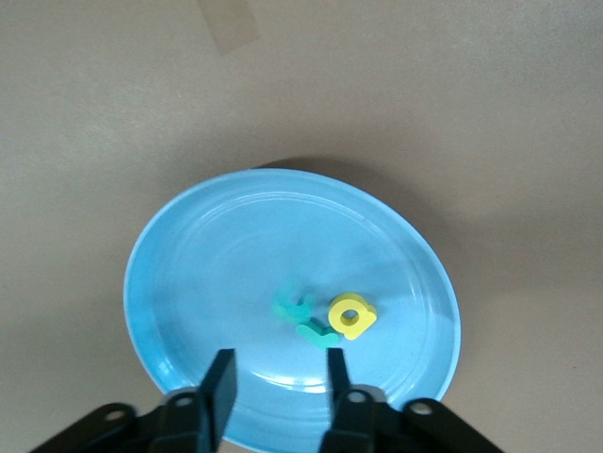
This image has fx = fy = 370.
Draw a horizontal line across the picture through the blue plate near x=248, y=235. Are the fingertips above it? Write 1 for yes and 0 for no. 0
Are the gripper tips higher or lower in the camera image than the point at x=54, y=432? higher
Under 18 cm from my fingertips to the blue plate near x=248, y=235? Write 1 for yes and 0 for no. 1
